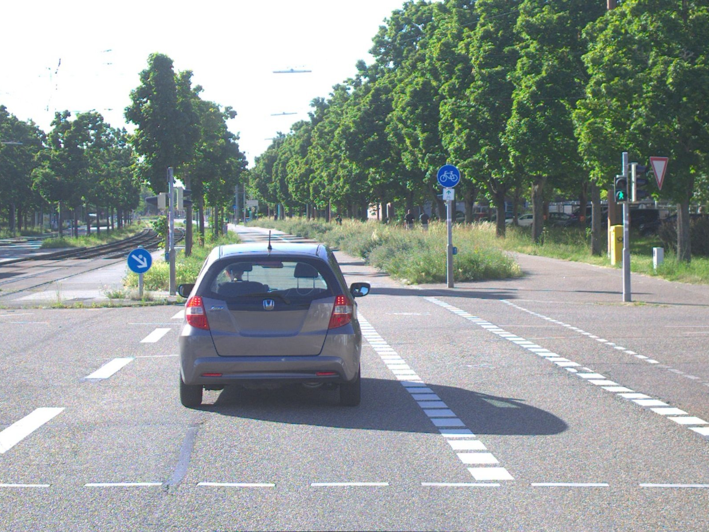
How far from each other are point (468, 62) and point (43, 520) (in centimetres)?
5935

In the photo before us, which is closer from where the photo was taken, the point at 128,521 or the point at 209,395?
the point at 128,521

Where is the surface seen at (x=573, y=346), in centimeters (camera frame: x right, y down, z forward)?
(311, 114, 2165)

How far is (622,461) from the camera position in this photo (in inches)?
433

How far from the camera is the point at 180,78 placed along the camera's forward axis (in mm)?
43903

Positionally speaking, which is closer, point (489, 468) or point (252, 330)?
point (489, 468)

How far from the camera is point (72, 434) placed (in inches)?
487

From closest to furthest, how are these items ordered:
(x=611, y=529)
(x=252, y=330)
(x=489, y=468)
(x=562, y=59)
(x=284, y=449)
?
(x=611, y=529) → (x=489, y=468) → (x=284, y=449) → (x=252, y=330) → (x=562, y=59)

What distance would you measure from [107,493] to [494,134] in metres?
59.2

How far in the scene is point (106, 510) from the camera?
8.97m

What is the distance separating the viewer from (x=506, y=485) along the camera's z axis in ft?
32.2

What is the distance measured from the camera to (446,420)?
13326mm

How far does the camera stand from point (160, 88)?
146ft

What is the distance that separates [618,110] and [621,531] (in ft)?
118

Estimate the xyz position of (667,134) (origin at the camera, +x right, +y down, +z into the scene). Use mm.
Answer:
(8608, -3603, 41887)

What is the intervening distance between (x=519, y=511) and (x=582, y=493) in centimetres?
78

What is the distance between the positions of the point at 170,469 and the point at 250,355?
275 centimetres

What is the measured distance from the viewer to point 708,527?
336 inches

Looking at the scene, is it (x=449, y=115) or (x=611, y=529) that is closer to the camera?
(x=611, y=529)

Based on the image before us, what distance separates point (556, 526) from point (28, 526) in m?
2.95

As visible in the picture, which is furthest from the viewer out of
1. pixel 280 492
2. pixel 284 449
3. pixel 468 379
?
pixel 468 379

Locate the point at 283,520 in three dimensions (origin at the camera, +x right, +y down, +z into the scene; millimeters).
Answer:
(-404, 1436, 8634)

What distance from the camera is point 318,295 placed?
14.6 meters
